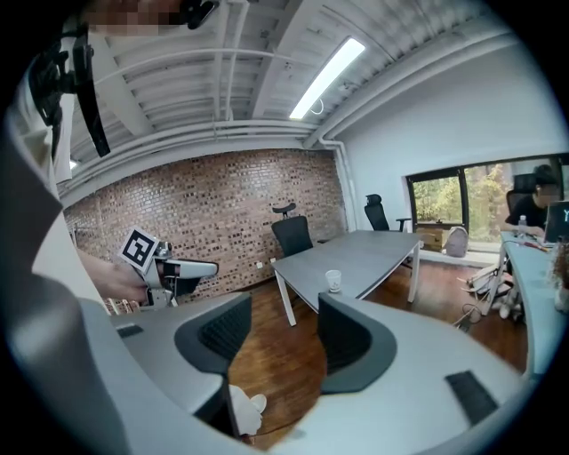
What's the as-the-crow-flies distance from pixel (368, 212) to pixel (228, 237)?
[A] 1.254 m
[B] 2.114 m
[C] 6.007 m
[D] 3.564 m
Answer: B
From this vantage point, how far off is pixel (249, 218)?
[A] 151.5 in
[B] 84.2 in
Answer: B
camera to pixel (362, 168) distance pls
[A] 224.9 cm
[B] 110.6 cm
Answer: A
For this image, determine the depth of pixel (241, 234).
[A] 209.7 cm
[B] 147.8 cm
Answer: A
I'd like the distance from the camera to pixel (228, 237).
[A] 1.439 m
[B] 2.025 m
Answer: B
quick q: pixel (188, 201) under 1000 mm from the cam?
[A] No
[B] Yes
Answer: A
